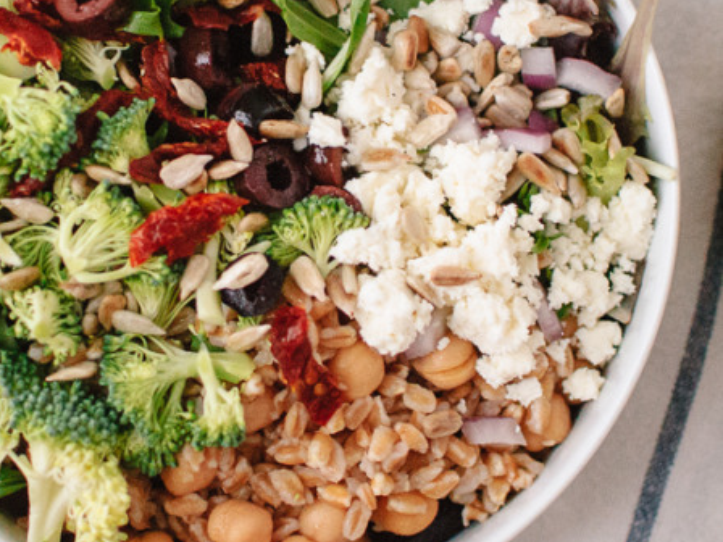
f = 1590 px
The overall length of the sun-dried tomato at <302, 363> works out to 22 millimetres.
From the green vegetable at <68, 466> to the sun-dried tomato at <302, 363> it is 45 millimetres.
